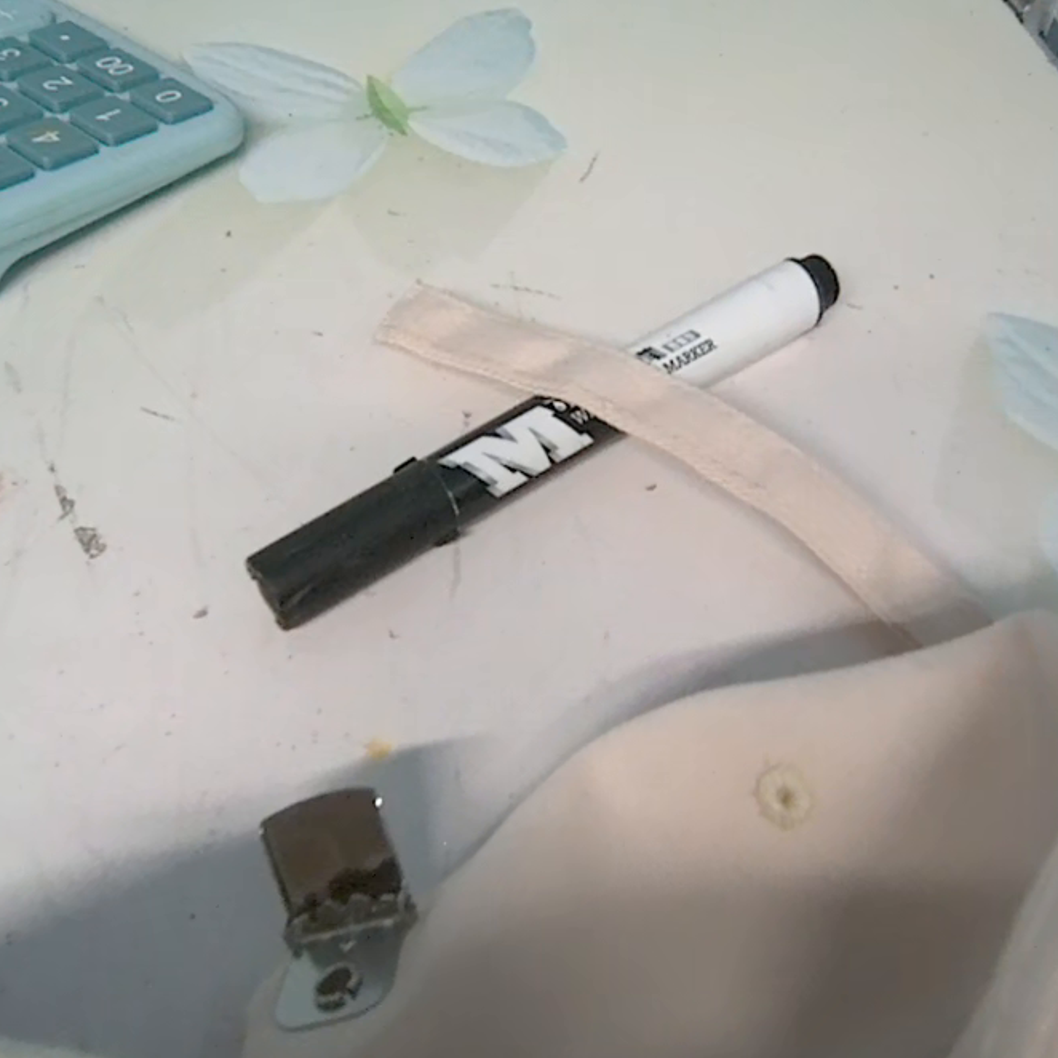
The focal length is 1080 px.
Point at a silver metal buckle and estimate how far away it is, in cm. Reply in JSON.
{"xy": [353, 913], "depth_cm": 16.2}
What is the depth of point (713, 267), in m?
0.284
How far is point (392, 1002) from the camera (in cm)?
15.6
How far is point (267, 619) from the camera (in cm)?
21.0
